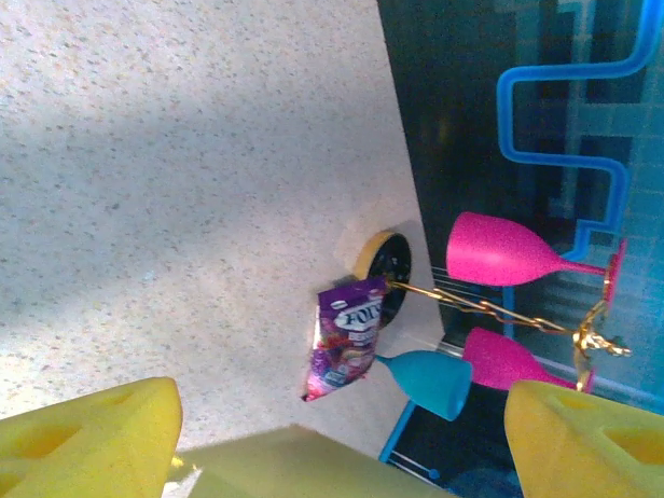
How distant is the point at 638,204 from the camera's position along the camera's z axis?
0.516 m

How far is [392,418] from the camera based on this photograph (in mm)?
831

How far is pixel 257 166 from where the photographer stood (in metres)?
0.418

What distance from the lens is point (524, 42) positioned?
46.1 cm

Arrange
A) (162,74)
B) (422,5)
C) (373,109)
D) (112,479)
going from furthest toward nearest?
(373,109)
(422,5)
(162,74)
(112,479)

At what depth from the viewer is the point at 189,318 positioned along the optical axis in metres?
0.390

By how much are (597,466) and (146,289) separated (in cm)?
34.7

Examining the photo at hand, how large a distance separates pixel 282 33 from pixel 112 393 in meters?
0.403

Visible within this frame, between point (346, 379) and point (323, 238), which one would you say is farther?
point (346, 379)

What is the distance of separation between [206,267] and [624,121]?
0.477 m

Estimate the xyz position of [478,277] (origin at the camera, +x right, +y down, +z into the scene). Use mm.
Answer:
(170, 33, 486)

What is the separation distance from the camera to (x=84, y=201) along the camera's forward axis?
0.974ft

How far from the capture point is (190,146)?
13.95 inches

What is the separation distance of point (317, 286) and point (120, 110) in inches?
12.17

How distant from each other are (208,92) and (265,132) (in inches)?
2.92

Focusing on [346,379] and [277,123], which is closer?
[277,123]

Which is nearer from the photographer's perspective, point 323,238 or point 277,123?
point 277,123

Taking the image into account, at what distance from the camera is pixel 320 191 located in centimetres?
50.5

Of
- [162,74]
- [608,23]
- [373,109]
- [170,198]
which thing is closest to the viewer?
[162,74]

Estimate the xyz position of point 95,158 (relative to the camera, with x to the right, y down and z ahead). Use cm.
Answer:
(-16.8, -6.4, 29.6)

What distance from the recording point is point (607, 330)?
684 millimetres

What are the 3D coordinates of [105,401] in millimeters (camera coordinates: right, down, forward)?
(-42, 28, 78)
